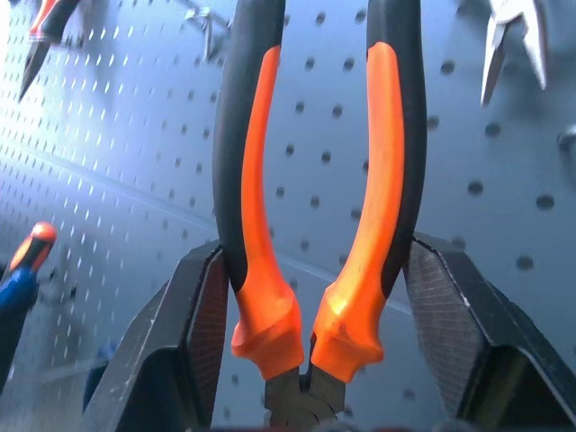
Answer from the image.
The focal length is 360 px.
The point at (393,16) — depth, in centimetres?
8.2cm
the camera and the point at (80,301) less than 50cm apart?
yes
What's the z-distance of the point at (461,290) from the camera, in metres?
0.070m
